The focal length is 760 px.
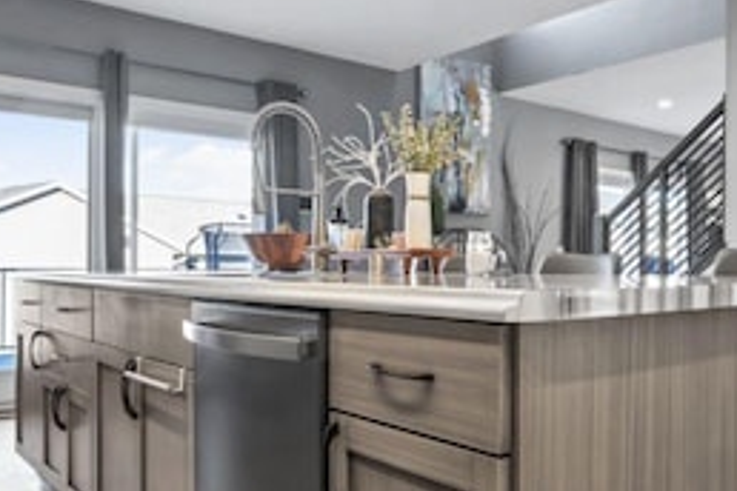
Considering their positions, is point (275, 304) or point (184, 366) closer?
point (275, 304)

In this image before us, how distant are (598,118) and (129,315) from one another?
7.34 m

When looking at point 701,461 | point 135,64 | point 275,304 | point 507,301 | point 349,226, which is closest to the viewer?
point 507,301

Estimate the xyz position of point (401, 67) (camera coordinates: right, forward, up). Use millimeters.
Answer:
(354, 6842, 1562)

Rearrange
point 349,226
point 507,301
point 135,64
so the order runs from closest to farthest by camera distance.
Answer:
point 507,301 → point 349,226 → point 135,64

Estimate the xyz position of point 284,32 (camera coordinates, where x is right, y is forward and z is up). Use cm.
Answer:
(-56, 616, 161)

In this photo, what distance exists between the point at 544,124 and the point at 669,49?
252 centimetres

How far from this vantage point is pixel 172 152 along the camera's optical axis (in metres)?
6.29

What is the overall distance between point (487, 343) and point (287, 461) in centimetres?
57

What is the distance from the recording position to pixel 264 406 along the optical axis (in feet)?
4.71

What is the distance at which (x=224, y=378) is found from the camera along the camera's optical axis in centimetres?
158

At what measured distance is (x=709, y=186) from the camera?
4.91 meters

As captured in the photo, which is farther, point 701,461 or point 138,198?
point 138,198

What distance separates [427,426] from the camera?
3.46 feet

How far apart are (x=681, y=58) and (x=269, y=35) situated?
3271 millimetres

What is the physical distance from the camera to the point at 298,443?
4.39ft

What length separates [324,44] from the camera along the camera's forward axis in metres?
6.39

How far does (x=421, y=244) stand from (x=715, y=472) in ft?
3.36

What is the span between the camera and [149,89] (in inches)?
235

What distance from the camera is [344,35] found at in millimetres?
6110

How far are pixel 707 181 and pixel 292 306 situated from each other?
4382 millimetres

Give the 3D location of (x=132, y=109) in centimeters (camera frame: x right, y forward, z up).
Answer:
(-158, 604, 96)

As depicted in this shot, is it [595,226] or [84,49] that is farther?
[595,226]
